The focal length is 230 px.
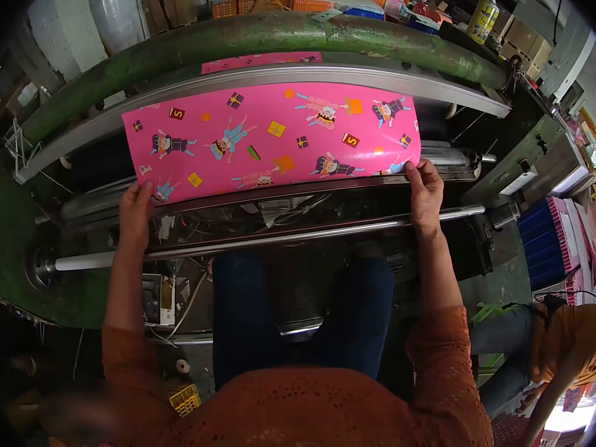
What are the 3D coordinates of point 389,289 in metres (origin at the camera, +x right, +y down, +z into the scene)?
(0.225, 0.163, 0.515)

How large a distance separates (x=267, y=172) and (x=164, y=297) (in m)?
0.86

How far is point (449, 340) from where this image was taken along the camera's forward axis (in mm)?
264

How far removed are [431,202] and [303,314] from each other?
2.500 ft

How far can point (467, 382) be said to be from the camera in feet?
0.57

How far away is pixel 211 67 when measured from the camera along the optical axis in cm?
67.6

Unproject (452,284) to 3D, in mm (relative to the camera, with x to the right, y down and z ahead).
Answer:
(251, 98, 300)

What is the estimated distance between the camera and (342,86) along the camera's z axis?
0.933 ft

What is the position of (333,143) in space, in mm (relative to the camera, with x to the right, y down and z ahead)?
(51, -115, 312)

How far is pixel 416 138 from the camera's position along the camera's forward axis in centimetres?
31.4

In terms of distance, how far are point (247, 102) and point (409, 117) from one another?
0.25m

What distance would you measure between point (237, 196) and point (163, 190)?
13.7 cm

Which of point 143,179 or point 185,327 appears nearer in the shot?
point 143,179

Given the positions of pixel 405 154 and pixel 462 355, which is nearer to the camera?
pixel 462 355

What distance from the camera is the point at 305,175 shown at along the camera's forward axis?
34.3cm

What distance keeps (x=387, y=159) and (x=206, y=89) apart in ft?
0.96

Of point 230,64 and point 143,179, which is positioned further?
point 230,64

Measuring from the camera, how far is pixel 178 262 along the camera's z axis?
3.060 ft

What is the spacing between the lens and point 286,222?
3.427 ft

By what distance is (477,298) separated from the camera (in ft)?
3.67

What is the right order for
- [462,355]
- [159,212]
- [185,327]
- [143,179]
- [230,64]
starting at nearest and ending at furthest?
1. [462,355]
2. [143,179]
3. [159,212]
4. [230,64]
5. [185,327]

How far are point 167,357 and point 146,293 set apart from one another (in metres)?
0.38

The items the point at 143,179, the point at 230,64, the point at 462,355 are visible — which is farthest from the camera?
the point at 230,64
